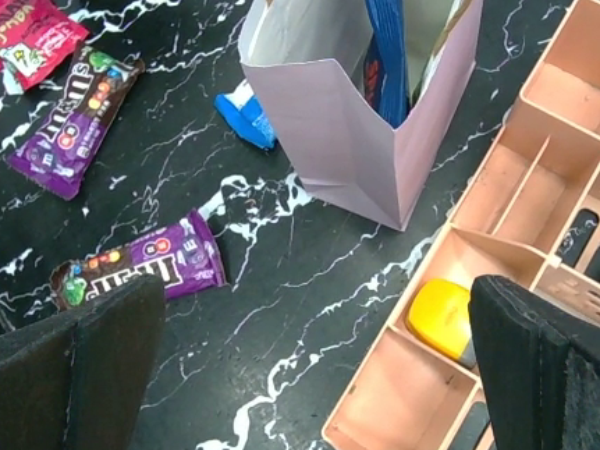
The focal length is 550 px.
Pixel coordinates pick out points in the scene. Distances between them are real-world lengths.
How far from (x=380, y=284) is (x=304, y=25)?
19.7 cm

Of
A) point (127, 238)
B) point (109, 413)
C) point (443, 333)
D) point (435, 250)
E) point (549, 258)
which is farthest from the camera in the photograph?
point (127, 238)

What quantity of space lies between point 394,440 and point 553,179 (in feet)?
0.72

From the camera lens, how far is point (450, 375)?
37.7 cm

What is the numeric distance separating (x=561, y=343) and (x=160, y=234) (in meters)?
0.36

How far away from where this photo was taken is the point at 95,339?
0.357 ft

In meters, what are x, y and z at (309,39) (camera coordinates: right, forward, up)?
(0.006, 0.305, 0.103)

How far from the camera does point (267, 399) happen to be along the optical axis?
0.40 meters

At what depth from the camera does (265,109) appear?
26.8 cm

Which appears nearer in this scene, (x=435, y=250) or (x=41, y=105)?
(x=435, y=250)

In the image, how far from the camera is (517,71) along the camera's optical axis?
1.373ft

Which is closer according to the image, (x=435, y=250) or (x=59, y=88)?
(x=435, y=250)

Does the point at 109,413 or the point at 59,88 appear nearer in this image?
the point at 109,413

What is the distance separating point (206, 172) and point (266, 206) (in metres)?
0.06

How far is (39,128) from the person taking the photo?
45.8cm

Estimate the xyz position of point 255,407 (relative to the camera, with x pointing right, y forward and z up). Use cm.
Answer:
(-3.2, 40.0, -13.2)

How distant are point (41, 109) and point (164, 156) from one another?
0.401 feet

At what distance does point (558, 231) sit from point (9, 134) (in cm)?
44.1

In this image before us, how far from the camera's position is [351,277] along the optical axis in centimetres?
40.7

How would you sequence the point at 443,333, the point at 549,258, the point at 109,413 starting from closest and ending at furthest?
the point at 109,413 → the point at 549,258 → the point at 443,333

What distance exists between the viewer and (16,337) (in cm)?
9.9

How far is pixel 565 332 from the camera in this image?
0.10m

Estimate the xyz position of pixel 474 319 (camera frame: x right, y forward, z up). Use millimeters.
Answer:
(47, 144, -25)
